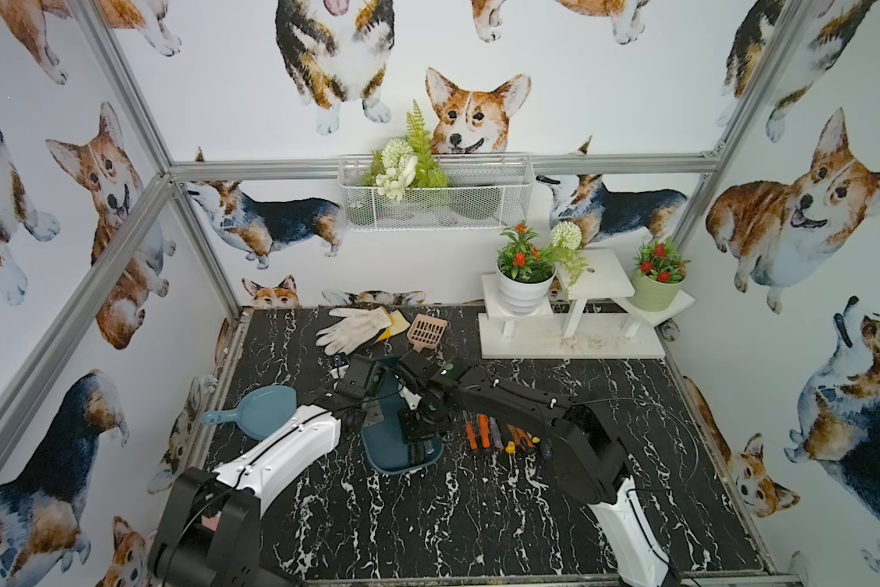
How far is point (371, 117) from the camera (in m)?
0.886
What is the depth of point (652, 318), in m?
0.991
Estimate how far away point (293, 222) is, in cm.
106.6
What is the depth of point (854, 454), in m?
0.692
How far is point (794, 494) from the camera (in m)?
0.802
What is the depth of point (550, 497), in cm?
89.2
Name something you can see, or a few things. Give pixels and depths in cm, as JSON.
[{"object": "green fern white flowers", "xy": [410, 161], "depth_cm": 79.5}, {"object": "white stepped plant stand", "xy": [592, 310], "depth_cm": 123.6}, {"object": "yellow sponge", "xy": [398, 322], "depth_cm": 118.7}, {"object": "white pot red flowers", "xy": [525, 271], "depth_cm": 89.4}, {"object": "blue dustpan scoop", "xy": [255, 413], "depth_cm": 103.7}, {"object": "brown litter scoop", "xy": [428, 332], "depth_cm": 118.2}]
